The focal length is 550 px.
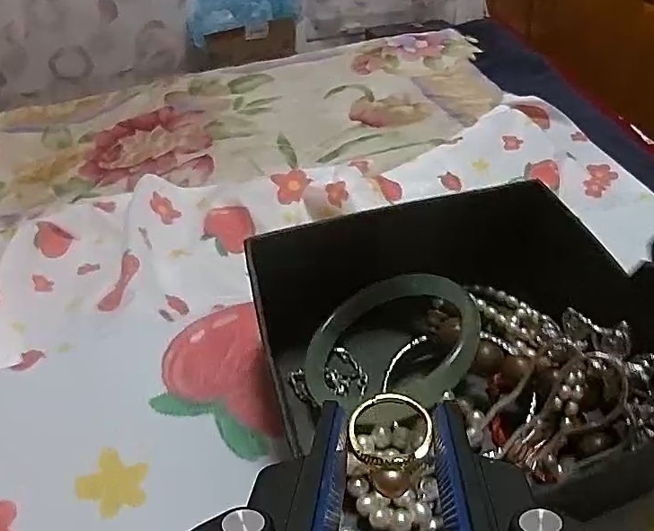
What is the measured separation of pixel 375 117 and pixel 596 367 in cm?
89.2

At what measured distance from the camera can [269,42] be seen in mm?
1679

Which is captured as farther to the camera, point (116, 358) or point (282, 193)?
point (282, 193)

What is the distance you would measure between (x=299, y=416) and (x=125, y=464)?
75 mm

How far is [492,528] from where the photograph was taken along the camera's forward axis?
0.078 m

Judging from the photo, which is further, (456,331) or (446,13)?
(446,13)

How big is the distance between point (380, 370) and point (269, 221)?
0.526 m

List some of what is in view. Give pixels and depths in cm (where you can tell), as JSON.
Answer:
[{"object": "black box", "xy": [573, 227], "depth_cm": 20.3}, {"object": "gold ring", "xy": [389, 434]}]

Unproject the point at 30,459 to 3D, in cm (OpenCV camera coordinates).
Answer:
(-13.2, 8.2, 20.6)

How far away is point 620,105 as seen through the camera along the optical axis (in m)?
1.500

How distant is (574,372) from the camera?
179mm

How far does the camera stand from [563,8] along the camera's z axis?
1622 millimetres

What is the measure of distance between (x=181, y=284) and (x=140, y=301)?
0.304 feet

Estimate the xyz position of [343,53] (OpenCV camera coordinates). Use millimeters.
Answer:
(30, -492, 1219)

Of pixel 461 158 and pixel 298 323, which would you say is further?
pixel 461 158

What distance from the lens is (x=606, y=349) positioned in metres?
0.174

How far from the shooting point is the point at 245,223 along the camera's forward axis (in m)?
0.734

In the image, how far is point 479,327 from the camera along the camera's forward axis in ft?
0.647
